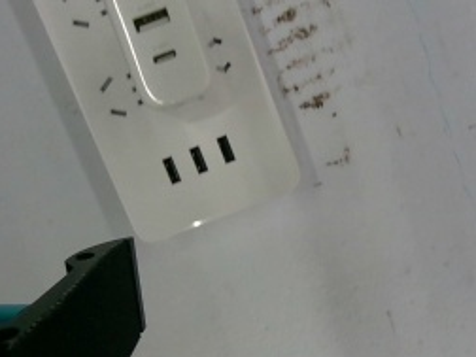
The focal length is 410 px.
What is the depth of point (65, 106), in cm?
21.9
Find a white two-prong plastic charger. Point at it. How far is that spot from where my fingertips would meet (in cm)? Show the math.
Where the fingertips would meet: pixel (322, 250), depth ≈ 11.2 cm
White two-prong plastic charger: pixel (159, 55), depth ≈ 18.7 cm
Ahead = object depth - fingertip depth = 18.7 - 11.2 = 7.5 cm
Right of the fingertips ≈ -6.8 cm
Down from the fingertips ≈ -8.4 cm
Straight-line distance = sqrt(ahead^2 + right^2 + down^2) = sqrt(7.5^2 + (-6.8)^2 + (-8.4)^2) = 13.2 cm
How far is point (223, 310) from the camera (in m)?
0.236
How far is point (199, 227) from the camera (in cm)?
22.8
